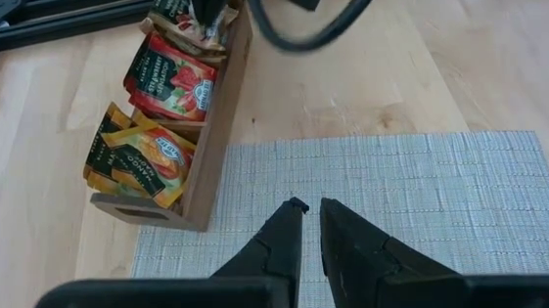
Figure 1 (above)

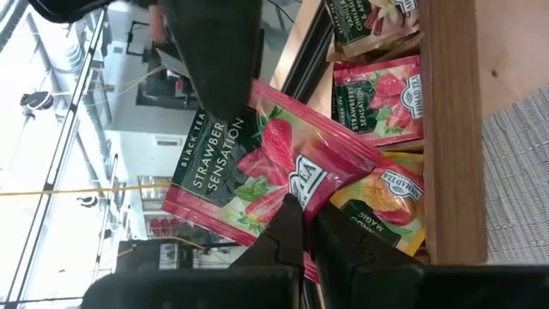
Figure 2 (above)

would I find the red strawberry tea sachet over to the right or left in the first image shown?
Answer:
Left
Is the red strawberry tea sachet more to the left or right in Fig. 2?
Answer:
Right
